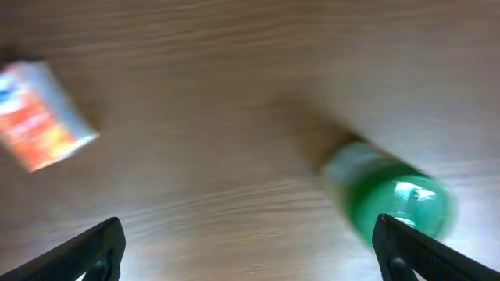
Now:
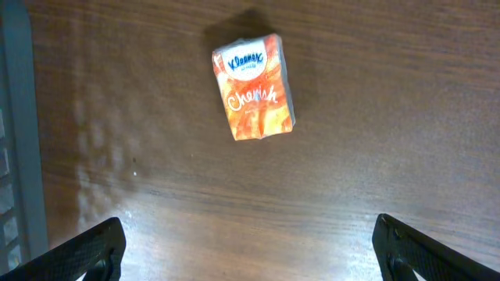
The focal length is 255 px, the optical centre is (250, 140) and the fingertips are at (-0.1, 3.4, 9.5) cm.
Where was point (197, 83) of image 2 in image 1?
out of view
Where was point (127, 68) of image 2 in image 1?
out of view
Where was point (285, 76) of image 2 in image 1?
[55, 95]
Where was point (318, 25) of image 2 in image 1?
[69, 42]
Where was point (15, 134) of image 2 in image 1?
out of view
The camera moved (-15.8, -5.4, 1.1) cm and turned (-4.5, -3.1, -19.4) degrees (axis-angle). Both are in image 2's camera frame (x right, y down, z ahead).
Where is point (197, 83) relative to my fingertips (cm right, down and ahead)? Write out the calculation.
Match in image 1: out of view, so can't triangulate
Depth ≈ 22.7 cm
Right of the camera ≈ -4.8 cm
Down from the camera ≈ -5.2 cm
Offset = (right, down, depth) − fingertips = (-4.8, -5.2, 22.7) − (-0.1, 3.4, 9.5) = (-4.7, -8.6, 13.2) cm
Is that point where the fingertips would close? no
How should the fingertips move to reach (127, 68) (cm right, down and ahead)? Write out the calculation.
Match in image 1: out of view, so can't triangulate
Depth ≈ 22.9 cm
Right of the camera = (x − centre x) × depth / focal length = (127 − 250) × 22.9 / 255 = -11.0 cm
Down from the camera = (y − centre y) × depth / focal length = (68 − 140) × 22.9 / 255 = -6.5 cm
Offset = (right, down, depth) − fingertips = (-11.0, -6.5, 22.9) − (-0.1, 3.4, 9.5) = (-10.9, -9.9, 13.4) cm
Is that point where the fingertips would close? no
